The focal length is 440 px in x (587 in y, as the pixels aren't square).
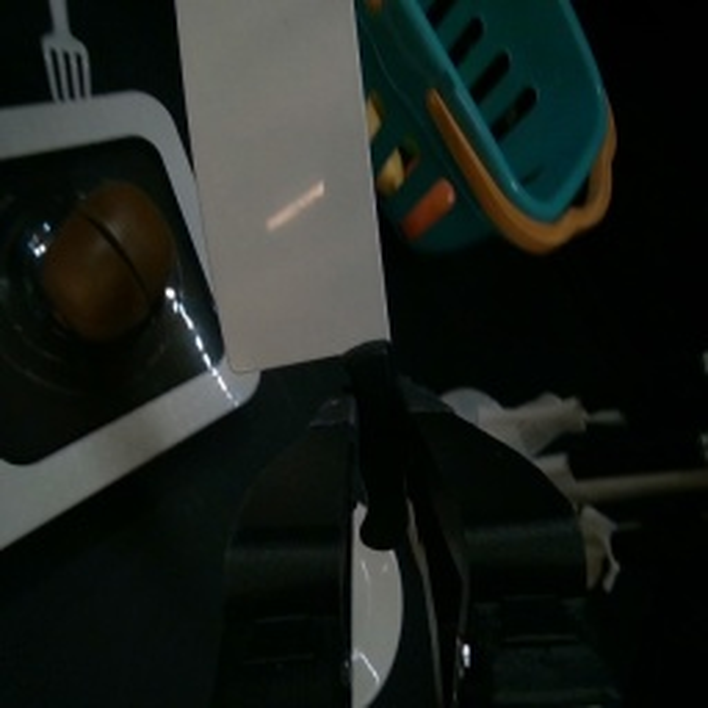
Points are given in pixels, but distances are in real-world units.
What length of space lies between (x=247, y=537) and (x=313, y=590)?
1.3cm

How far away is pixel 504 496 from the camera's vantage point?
79 mm

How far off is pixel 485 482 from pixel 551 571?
0.054ft

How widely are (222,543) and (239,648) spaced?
0.196 m

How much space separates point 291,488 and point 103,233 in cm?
15.4

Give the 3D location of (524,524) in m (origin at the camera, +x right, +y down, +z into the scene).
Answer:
(0.028, 0.022, 0.073)

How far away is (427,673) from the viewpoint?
0.918 feet

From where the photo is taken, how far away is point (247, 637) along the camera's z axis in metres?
0.069

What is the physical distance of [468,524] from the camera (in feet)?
0.241

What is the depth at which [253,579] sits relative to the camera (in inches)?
2.77

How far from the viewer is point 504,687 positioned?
63mm

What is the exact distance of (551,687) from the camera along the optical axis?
63 millimetres

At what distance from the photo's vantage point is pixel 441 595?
10.6 centimetres

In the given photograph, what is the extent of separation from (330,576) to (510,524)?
0.101 feet

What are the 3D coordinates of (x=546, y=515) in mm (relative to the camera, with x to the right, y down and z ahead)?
(33, 21, 74)

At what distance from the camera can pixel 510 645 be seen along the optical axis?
6.7cm

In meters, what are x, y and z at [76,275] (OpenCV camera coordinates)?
(-0.122, -0.025, 0.188)
